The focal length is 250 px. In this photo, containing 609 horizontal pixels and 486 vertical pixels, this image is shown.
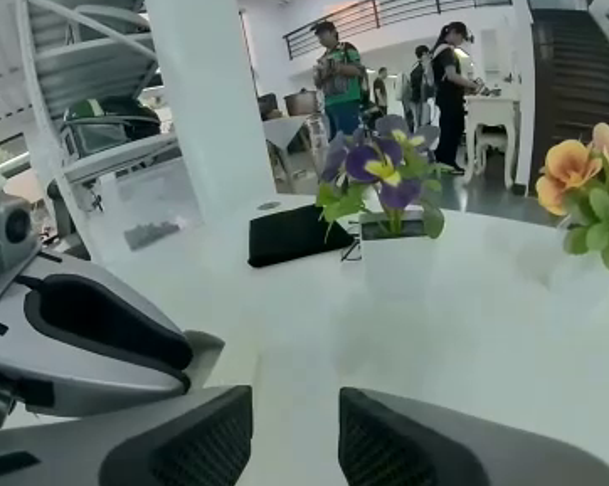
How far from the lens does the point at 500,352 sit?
15.3 cm

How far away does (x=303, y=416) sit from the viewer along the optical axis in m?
0.140

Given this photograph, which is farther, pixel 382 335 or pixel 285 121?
pixel 285 121

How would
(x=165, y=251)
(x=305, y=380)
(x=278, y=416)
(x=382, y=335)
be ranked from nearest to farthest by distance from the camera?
(x=278, y=416), (x=305, y=380), (x=382, y=335), (x=165, y=251)

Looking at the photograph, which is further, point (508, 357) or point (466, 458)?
point (508, 357)

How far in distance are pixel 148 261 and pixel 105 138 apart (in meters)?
0.703

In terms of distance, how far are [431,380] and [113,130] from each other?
3.741 feet

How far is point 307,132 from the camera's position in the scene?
1.833 meters

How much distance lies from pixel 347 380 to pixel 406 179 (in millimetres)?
147

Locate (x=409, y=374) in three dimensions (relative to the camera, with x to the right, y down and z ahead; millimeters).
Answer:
(74, 89, 156)

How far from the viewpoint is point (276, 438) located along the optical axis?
12.9 cm

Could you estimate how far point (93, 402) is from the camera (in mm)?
77

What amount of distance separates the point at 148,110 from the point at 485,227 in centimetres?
119.4

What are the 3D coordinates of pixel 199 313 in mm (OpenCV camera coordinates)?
(-116, 77, 259)

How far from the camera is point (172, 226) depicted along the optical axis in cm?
109.6

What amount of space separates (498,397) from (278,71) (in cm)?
636.9

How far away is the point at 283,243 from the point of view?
0.369 meters

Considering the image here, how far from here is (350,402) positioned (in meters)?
0.084

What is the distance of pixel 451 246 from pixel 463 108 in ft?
8.348

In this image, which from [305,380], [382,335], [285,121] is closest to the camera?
[305,380]

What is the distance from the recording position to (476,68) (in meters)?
3.266

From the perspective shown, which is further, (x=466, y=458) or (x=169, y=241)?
(x=169, y=241)

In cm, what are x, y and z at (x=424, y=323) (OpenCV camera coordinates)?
(10.1, 6.6, 19.6)
